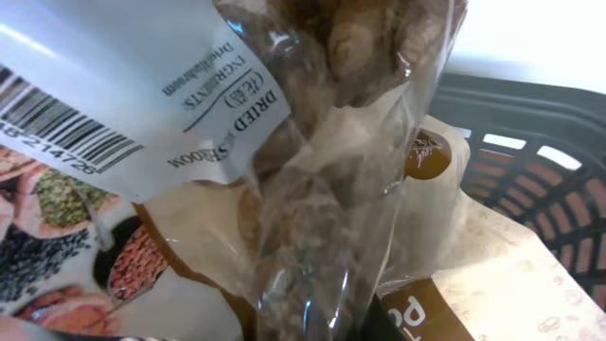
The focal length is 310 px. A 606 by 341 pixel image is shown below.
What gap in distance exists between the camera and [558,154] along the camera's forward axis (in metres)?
0.219

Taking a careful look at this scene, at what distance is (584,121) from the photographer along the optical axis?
0.628 ft

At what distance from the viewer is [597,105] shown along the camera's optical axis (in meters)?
0.185

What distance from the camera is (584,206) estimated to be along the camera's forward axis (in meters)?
0.214

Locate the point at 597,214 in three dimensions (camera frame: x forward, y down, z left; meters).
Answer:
(0.204, 0.030, -0.199)

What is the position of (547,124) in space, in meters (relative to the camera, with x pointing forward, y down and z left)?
(0.207, -0.031, -0.168)

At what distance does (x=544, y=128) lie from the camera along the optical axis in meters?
0.210

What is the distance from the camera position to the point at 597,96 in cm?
18.5

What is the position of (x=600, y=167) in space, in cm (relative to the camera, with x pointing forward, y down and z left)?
(19.7, -0.1, -19.4)

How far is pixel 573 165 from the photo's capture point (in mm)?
214

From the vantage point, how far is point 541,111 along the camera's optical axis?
0.203 metres

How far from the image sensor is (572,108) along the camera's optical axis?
19.2 cm
